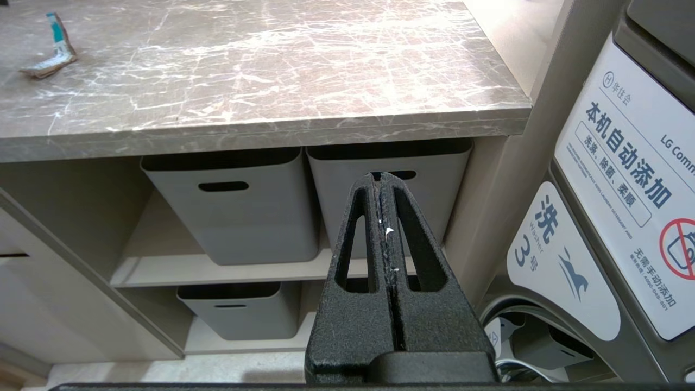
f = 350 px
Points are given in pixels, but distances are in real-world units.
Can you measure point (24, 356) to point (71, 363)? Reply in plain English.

Somewhere around 117 mm.

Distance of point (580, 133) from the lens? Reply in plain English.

Maybe 270 mm.

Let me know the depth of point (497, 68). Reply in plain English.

That's 421 mm.

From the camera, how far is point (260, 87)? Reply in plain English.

Depth: 428 mm.

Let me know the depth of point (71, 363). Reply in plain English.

1054 mm, roughly.

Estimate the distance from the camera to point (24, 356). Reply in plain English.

Roughly 982 mm from the viewpoint.

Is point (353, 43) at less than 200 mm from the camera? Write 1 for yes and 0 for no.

0

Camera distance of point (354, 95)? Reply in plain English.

The depth is 403 mm.

